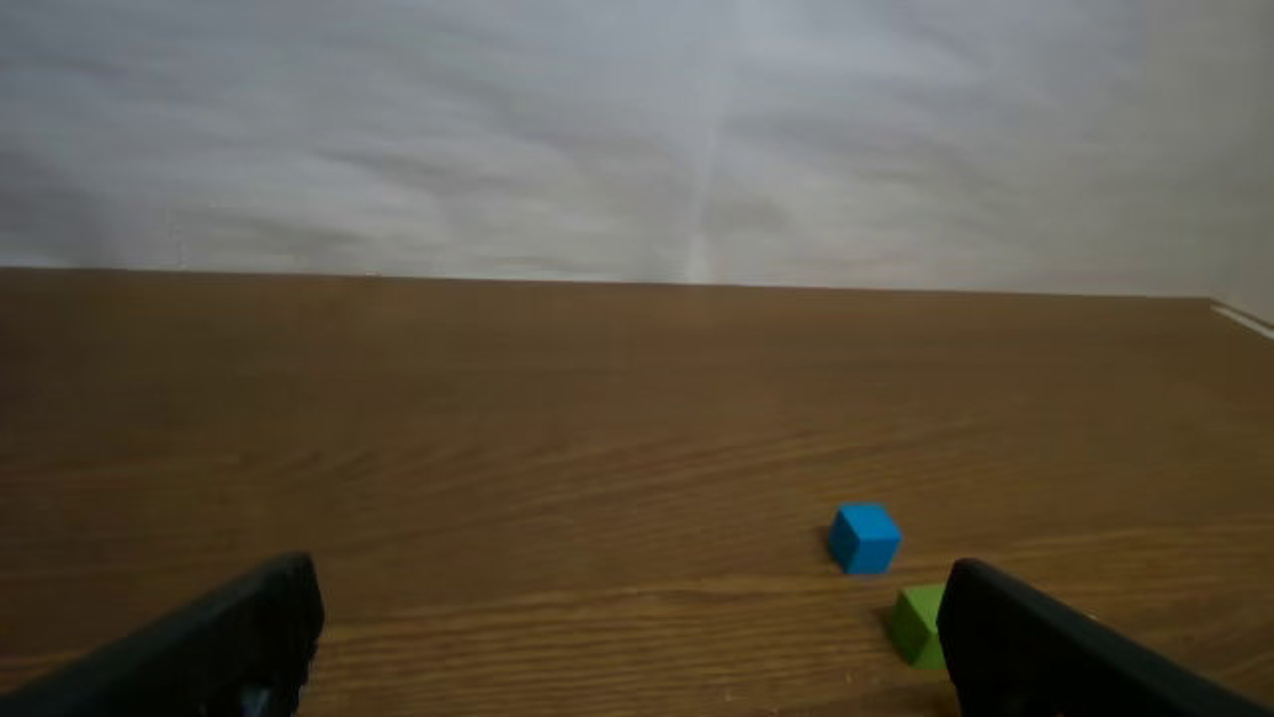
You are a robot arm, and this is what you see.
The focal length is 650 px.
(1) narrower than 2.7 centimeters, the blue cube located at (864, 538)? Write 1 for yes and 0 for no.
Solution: 0
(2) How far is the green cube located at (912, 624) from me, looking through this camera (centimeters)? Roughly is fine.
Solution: roughly 31 centimeters
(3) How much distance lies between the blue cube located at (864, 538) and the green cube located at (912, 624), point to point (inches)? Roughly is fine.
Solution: roughly 2 inches
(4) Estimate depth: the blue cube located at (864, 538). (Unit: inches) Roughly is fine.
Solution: roughly 14 inches
